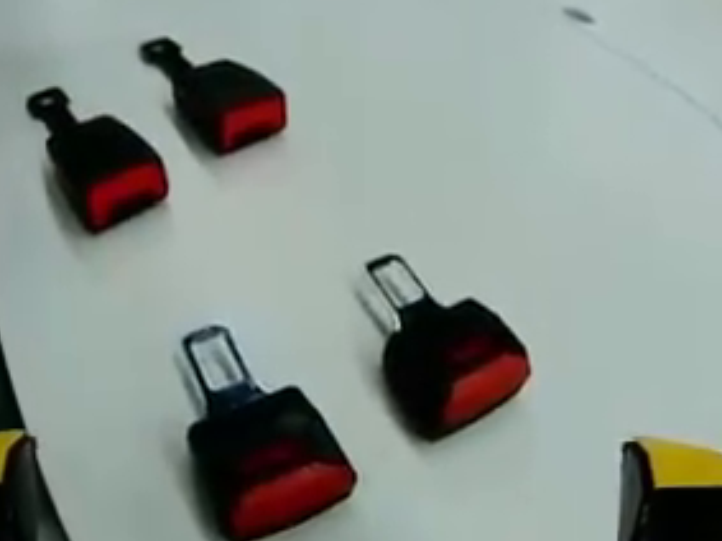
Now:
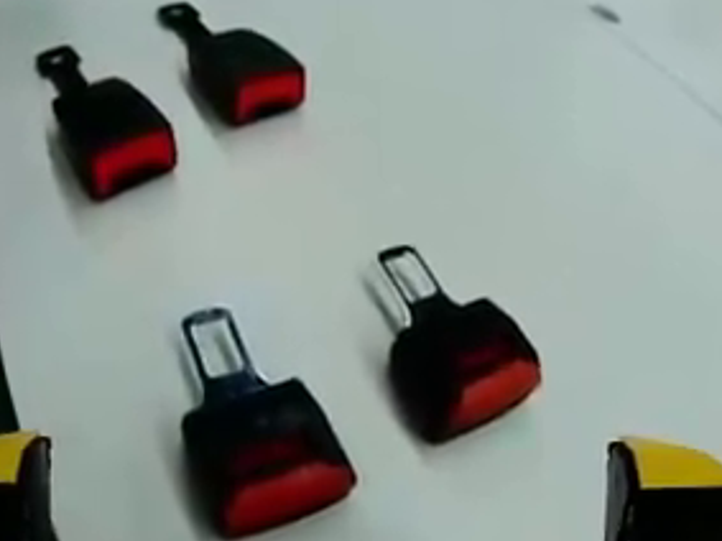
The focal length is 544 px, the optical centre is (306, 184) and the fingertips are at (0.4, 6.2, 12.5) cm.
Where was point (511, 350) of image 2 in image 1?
[499, 347]
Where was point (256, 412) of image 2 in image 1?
[257, 419]
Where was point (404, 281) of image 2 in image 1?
[392, 289]
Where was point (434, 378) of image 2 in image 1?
[427, 378]
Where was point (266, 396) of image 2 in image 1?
[266, 404]
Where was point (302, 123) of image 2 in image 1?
[285, 146]
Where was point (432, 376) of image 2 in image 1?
[424, 376]
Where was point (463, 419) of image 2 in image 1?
[457, 416]
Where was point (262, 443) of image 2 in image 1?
[264, 449]
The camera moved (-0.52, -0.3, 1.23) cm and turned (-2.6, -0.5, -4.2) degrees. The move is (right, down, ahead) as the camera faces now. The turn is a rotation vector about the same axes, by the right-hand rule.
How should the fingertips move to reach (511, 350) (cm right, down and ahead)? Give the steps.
Match in image 1: (499, 347)
Lens distortion: too large to triangulate
Depth by eye ≈ 19.1 cm
Right of the camera ≈ 7.8 cm
Down from the camera ≈ 6.4 cm
From the fingertips = (right, down, depth) - fingertips = (7.8, 6.4, 19.1) - (0.4, 6.2, 12.5) = (7.4, 0.2, 6.6) cm
Would closing now pinch that exact spot? no
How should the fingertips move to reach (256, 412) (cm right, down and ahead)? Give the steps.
Match in image 1: (257, 419)
Lens distortion: too large to triangulate
Depth by eye ≈ 17.4 cm
Right of the camera ≈ -1.7 cm
Down from the camera ≈ 7.8 cm
From the fingertips = (right, down, depth) - fingertips = (-1.7, 7.8, 17.4) - (0.4, 6.2, 12.5) = (-2.1, 1.6, 4.9) cm
Would closing now pinch that exact spot? no
